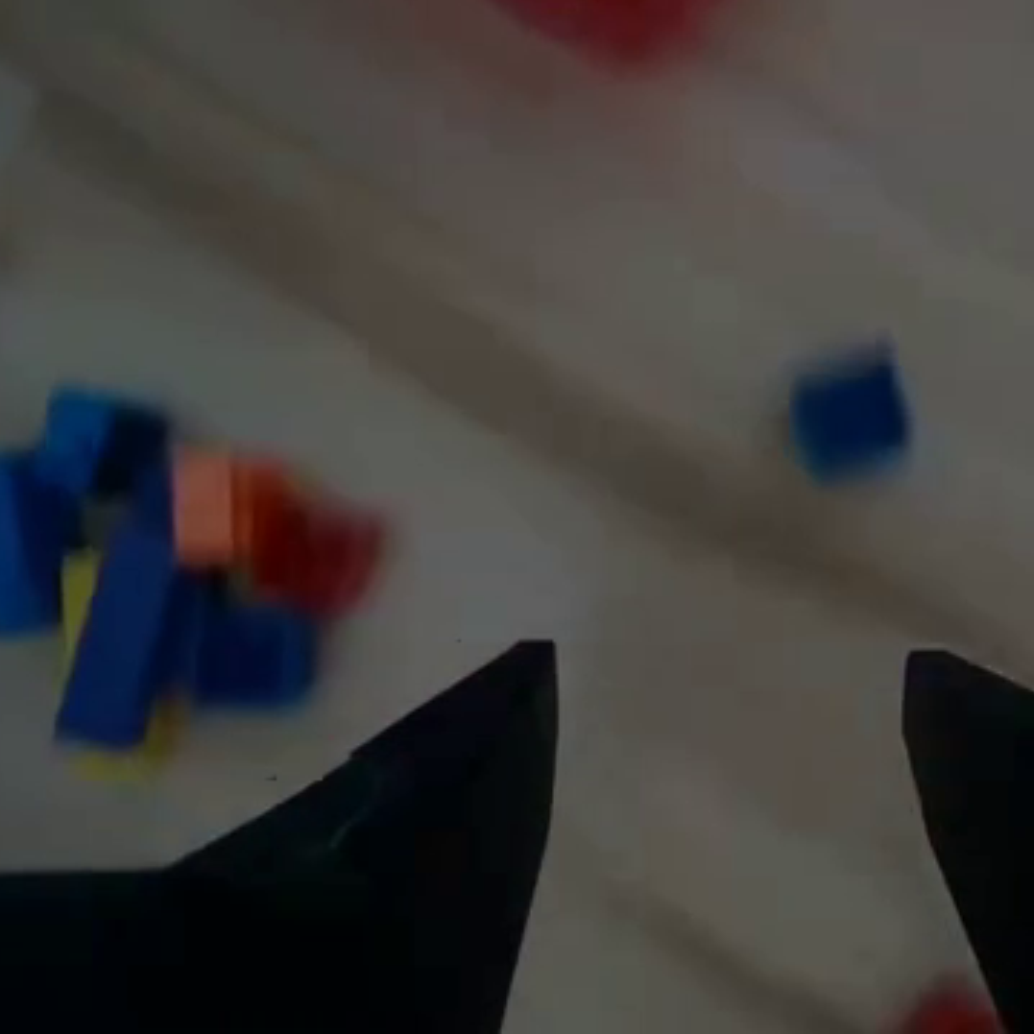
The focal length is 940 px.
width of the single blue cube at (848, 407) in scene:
0.036m
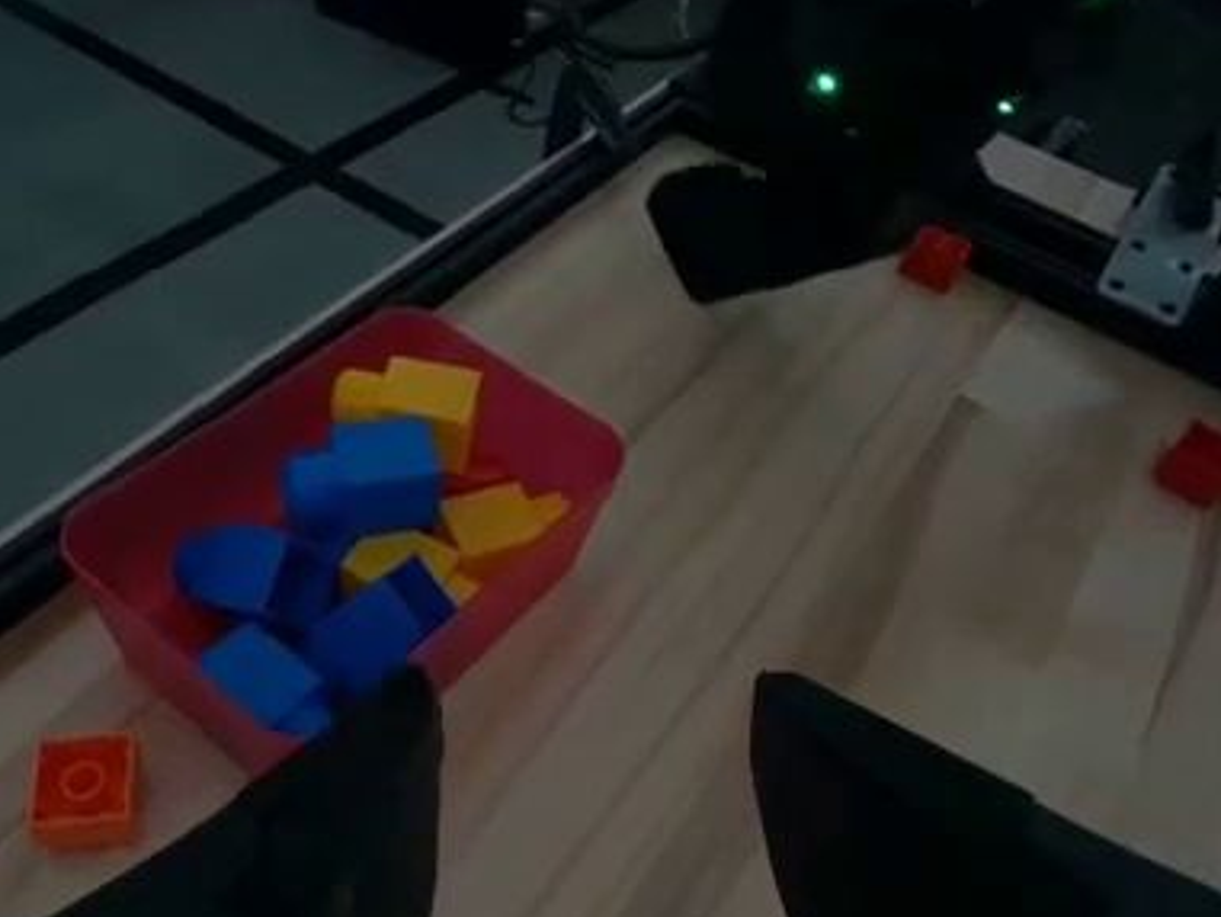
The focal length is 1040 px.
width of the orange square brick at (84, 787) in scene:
0.036m
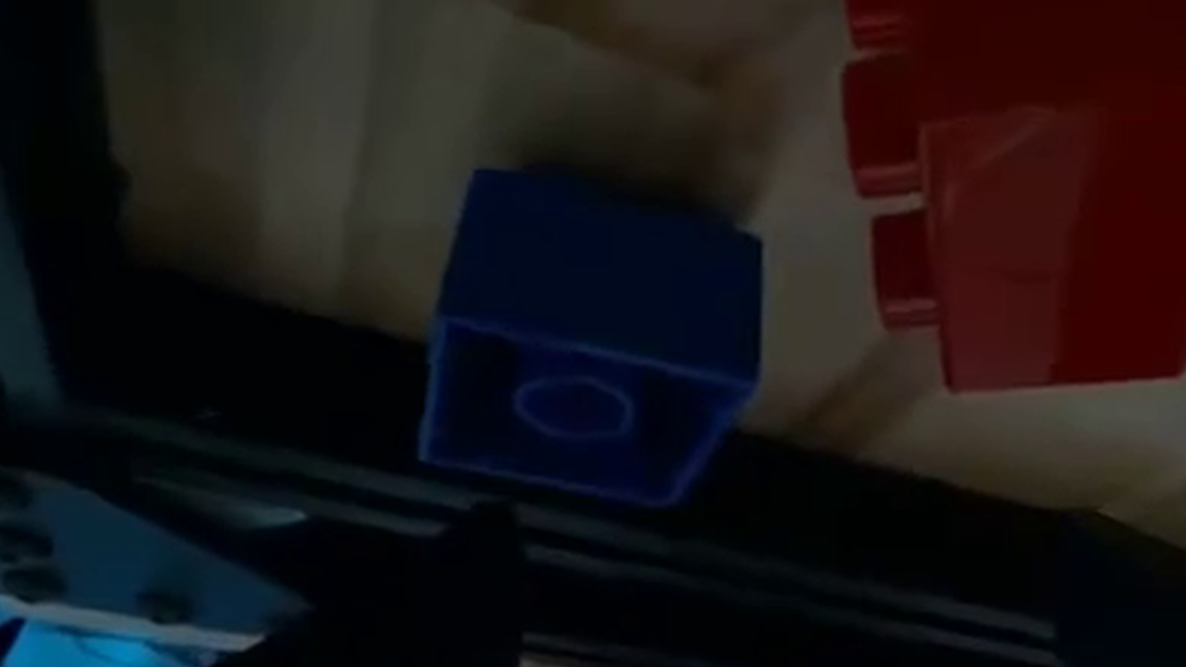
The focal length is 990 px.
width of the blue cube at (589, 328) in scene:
0.031m
